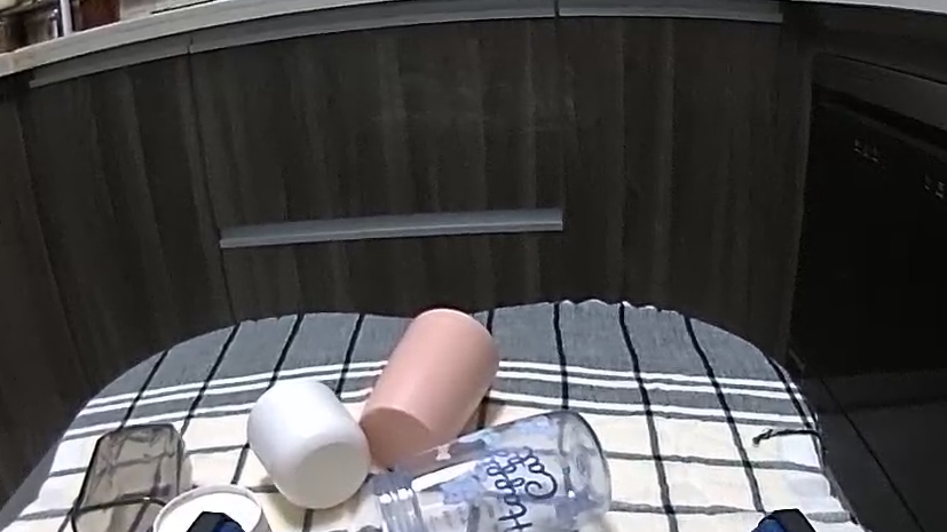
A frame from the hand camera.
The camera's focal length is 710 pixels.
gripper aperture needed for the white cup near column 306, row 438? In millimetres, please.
Roughly 63 millimetres.

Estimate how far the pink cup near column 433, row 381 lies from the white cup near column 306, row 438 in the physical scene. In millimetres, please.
Estimated: 95 millimetres.

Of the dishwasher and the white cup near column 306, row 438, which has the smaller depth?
Pretty sure it's the white cup.

